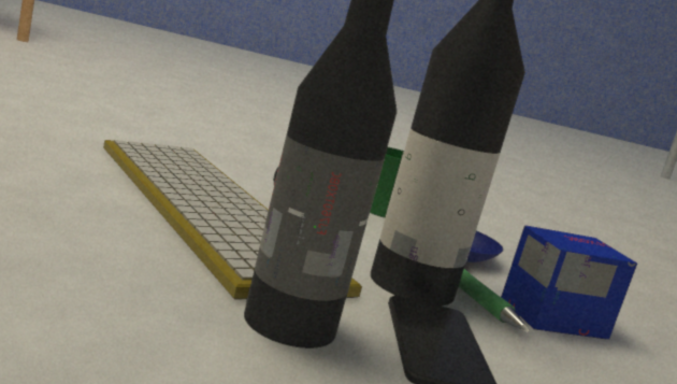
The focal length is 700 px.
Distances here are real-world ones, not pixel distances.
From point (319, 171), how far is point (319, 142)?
0.021m

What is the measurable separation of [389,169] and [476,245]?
0.146 meters

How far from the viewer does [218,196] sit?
0.788 meters

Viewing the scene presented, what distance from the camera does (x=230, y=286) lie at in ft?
1.913

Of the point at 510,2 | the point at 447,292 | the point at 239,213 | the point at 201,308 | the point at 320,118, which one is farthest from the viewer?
the point at 239,213

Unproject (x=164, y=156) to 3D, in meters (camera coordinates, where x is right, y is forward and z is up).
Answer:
(-0.225, 0.894, 0.046)

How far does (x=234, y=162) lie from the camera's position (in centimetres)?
102.6

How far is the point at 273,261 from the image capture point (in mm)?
521

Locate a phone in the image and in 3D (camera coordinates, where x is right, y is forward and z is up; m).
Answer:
(441,350), at (0.082, 0.572, -0.127)

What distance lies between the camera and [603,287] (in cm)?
69.7

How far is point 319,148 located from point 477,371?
21.5 centimetres

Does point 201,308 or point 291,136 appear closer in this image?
point 291,136

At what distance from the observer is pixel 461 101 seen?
63.3cm

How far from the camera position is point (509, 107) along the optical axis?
0.649 metres

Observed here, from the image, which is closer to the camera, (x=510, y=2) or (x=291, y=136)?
(x=291, y=136)

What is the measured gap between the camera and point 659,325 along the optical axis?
2.639 feet

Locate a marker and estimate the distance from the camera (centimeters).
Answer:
[490,300], 69.8 centimeters

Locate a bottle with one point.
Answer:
(330, 168)

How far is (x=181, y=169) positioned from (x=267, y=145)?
35.0cm

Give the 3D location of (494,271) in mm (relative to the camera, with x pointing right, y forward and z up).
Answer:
(183, 840, -93)
